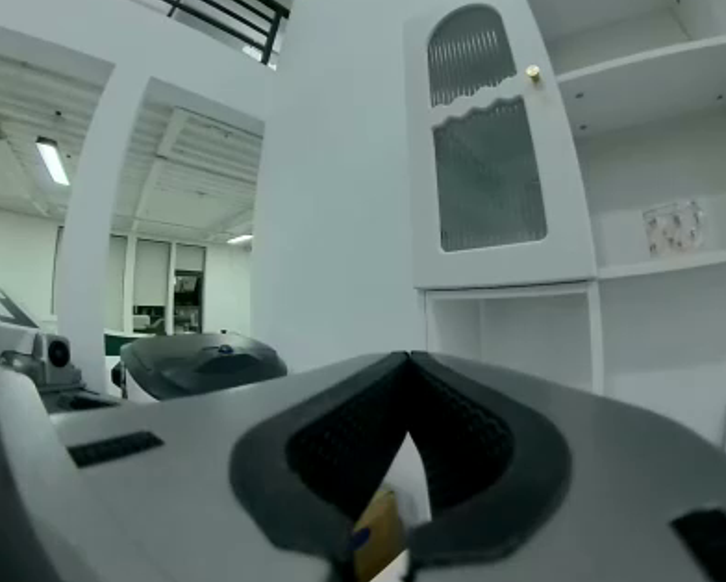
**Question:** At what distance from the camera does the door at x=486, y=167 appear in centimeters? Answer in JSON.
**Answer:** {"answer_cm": 38.9}

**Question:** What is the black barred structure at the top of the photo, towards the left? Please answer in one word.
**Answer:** Railing

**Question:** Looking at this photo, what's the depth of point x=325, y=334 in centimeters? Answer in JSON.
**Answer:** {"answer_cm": 108.6}

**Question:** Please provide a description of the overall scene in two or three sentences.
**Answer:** The photo shows an indoor space with white walls, seen from behind a grey and black gripper whose dark fingertips meet near the centre. On the right stands a white furniture unit with open compartments and a door fitted with ribbed glass. On the left, openings in the wall reveal another room with a pale ceiling, lit ceiling lights and tall panels at the back.

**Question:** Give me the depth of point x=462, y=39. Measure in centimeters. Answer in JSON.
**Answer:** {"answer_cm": 38.7}

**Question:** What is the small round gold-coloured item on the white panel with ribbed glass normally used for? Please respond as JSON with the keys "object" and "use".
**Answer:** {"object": "knob", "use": "pulling the door open or pushing it closed"}

